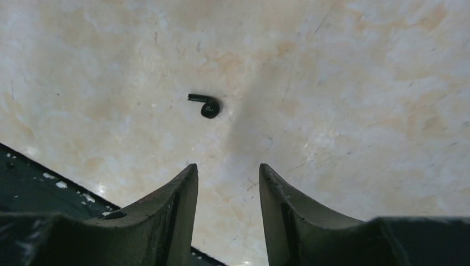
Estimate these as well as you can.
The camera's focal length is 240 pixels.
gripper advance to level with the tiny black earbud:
7.0 centimetres.
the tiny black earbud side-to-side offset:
1.6 centimetres left.
